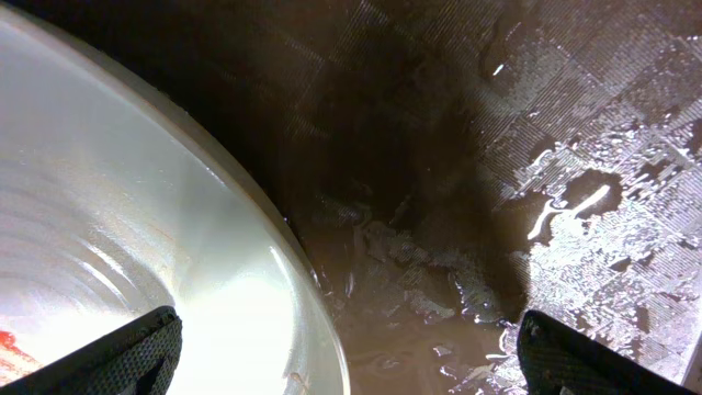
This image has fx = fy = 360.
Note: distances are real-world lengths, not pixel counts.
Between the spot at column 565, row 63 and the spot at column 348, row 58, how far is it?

4.2 cm.

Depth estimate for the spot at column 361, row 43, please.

6.8 cm.

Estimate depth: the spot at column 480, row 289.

9.5 cm.

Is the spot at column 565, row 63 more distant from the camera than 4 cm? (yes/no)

Yes.

